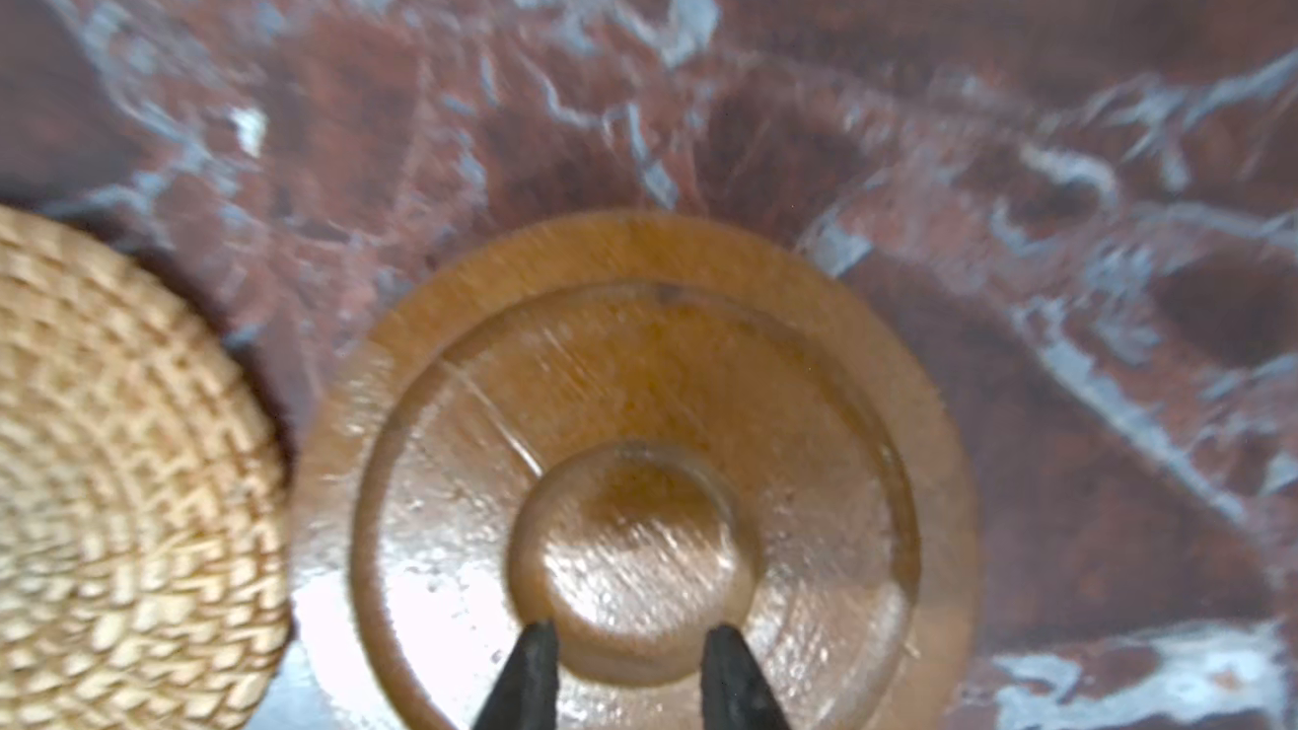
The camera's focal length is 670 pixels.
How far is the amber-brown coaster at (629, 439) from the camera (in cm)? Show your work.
True size ≈ 10.6 cm
Opposite edges: (293, 535), (974, 535)
Apparent size = 974 - 293 = 681 px
Distance from the camera = focal length * true size / apparent size = 670 * 10.6 / 681 = 10.4 cm
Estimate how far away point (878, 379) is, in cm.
10.0
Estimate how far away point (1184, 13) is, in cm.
10.1
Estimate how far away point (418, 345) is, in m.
0.100
